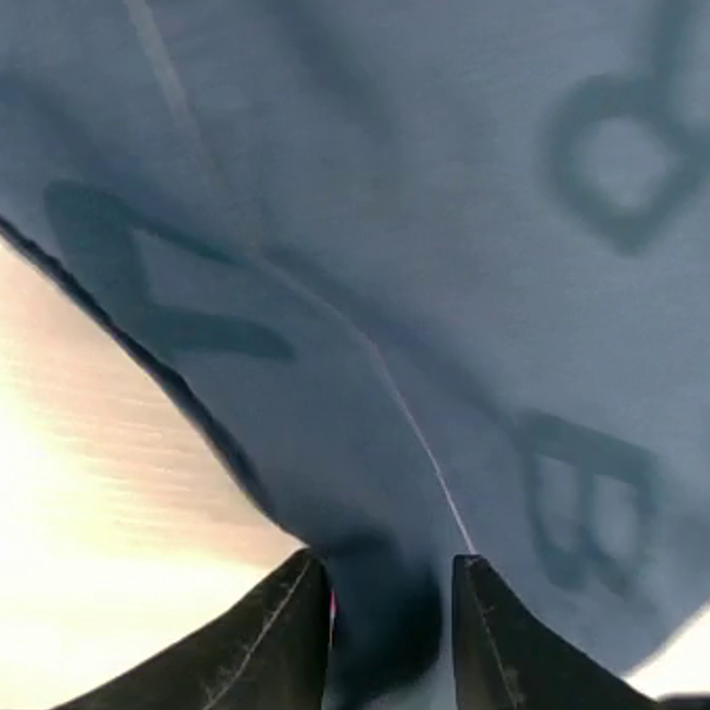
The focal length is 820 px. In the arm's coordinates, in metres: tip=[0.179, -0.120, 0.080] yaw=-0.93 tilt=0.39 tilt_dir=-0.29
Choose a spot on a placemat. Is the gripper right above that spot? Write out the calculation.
Placemat: pixel (601, 267)
Spot straight below the gripper: (323, 404)
Offset right in the image: about 0.075 m
Offset up in the image: about 0.020 m
Image right, in the arm's axes = (cos(yaw), sin(yaw)) = (cos(-0.93), sin(-0.93)) = (0.598, -0.802)
Image up, in the arm's axes = (-sin(yaw), cos(yaw)) = (0.802, 0.598)
Move = offset right * image right + offset up * image up = 0.075 * (0.598, -0.802) + 0.020 * (0.802, 0.598) = (0.061, -0.048) m
Target = tip + move = (0.179, -0.120) + (0.061, -0.048) = (0.240, -0.168) m
Length of the move = sqrt(0.061^2 + (-0.048)^2) = 0.078 m
Lined up (within 0.02 m)? 0.078 >= 0.02, so no
